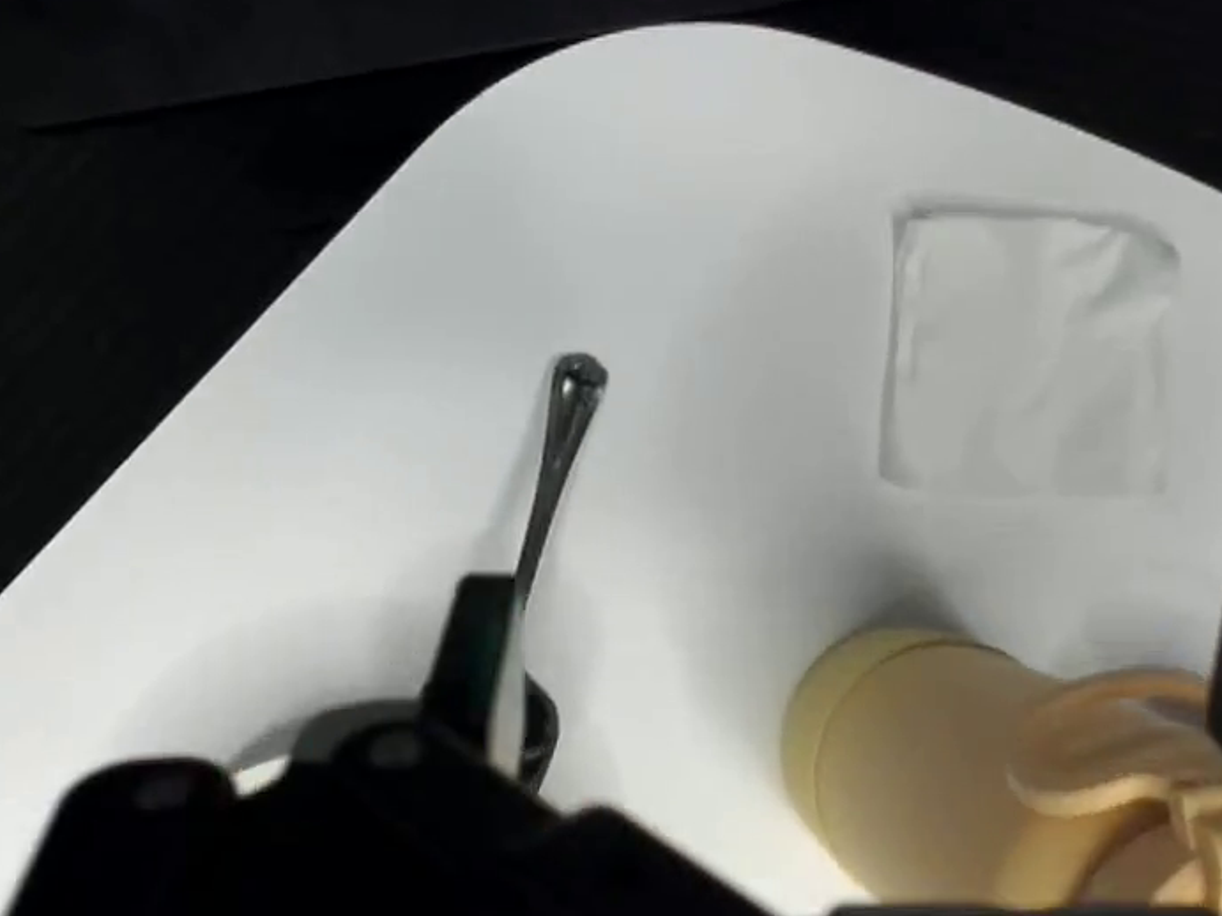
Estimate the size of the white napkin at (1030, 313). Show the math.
Physical size ≈ 11.3 cm
Edges: (1020, 500), (1037, 209)
Size in pixels = sqrt((1037 - 1020)^2 + (500 - 209)^2) = 291 px
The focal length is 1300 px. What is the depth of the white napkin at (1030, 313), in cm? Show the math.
Depth = focal length * physical size / size in pixels = 1300 * 11.3 / 291 = 50.5 cm
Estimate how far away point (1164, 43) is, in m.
1.31
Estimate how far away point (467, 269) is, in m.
0.48
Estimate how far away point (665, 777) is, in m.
0.49
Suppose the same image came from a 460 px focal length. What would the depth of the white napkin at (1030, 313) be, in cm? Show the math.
Depth = focal length * physical size / size in pixels = 460 * 11.3 / 291 = 17.9 cm
